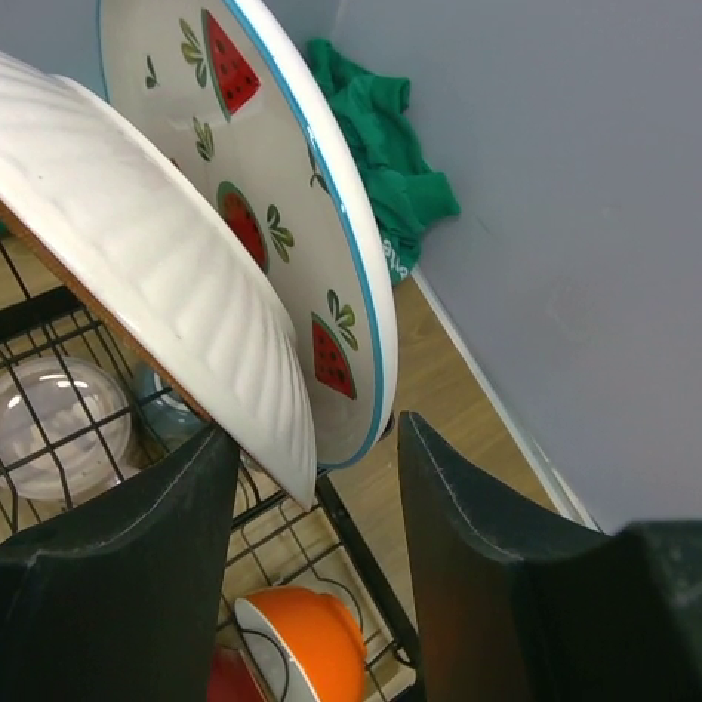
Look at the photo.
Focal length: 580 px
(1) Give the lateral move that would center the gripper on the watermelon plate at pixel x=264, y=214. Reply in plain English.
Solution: Seen from the wrist camera, the watermelon plate at pixel x=264, y=214 is offset from the fingertips by 22 millimeters to the left.
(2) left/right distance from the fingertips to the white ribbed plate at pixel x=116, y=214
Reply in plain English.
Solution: The horizontal offset in the image from the tool tip to the white ribbed plate at pixel x=116, y=214 is 40 millimeters to the left.
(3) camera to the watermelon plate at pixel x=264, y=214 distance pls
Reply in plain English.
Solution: Looking through the camera, the watermelon plate at pixel x=264, y=214 is about 214 millimeters away.
